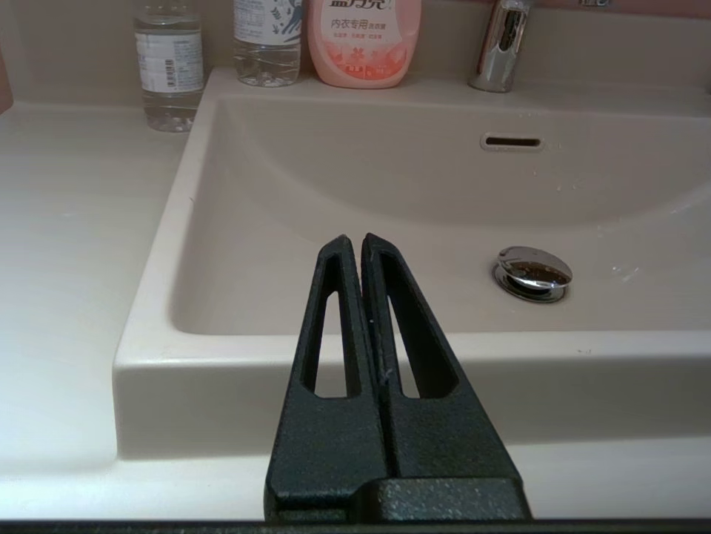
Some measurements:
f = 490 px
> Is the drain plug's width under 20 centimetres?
yes
